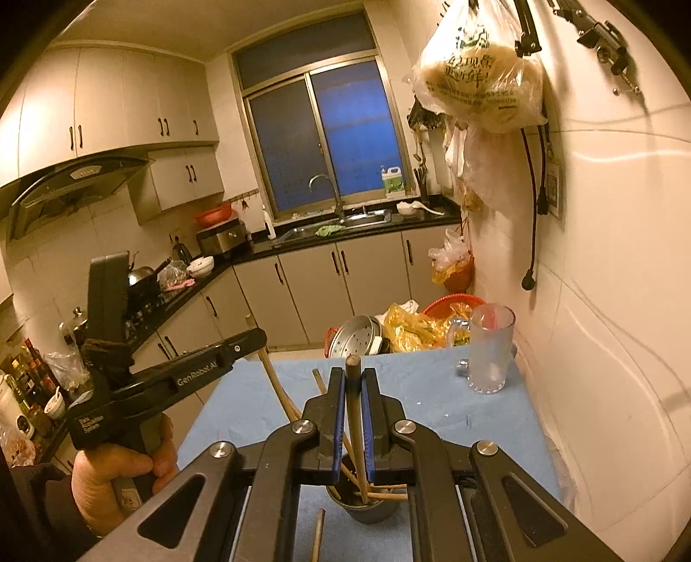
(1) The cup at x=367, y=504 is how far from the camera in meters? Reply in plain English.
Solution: It's roughly 0.23 m from the lens.
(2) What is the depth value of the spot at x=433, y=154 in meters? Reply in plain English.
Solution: Depth: 1.42 m.
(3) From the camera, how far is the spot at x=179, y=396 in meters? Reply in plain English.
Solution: The camera is 0.12 m from the spot at x=179, y=396.
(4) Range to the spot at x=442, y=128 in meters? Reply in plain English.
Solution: Around 1.08 m.
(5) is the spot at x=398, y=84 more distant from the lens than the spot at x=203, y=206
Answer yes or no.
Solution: No
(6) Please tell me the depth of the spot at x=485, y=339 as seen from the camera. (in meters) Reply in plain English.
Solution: 0.38 m.
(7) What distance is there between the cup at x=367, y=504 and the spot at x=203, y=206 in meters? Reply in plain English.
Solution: It's about 2.38 m.
